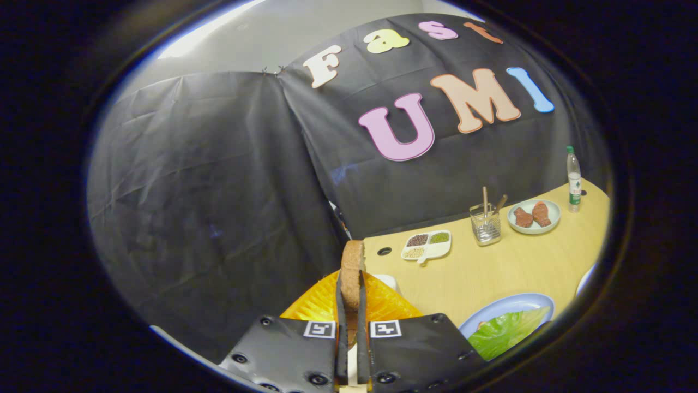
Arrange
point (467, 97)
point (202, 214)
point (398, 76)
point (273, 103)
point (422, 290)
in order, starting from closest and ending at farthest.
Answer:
1. point (422, 290)
2. point (202, 214)
3. point (467, 97)
4. point (398, 76)
5. point (273, 103)

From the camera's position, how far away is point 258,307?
459 mm

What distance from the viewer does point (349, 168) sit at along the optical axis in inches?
35.07

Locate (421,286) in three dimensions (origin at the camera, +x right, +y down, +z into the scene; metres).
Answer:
(0.170, 0.238, 0.382)

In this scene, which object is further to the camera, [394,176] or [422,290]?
[394,176]

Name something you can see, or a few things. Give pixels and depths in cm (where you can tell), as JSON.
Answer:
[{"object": "clear bottle", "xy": [572, 180]}, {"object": "small plate", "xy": [534, 216]}, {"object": "white divided dish", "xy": [426, 245], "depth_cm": 53.8}, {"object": "wire holder", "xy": [485, 224]}, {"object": "pale wooden counter", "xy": [491, 273], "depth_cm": 29.6}]

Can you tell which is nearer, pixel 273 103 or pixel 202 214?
pixel 202 214

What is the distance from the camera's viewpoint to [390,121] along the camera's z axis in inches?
28.84

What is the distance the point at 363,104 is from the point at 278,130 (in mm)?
450

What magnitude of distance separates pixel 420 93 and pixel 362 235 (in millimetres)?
893

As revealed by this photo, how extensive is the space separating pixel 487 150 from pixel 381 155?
0.498 meters

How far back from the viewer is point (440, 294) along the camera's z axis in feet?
1.064

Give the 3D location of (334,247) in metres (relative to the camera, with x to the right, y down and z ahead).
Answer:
(-0.101, 0.253, 0.867)

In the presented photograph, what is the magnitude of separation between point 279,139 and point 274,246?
0.572m

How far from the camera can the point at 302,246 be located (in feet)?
2.409

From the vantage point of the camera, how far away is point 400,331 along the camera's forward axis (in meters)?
0.057

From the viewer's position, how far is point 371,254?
66.6 centimetres

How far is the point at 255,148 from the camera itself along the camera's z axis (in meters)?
0.644
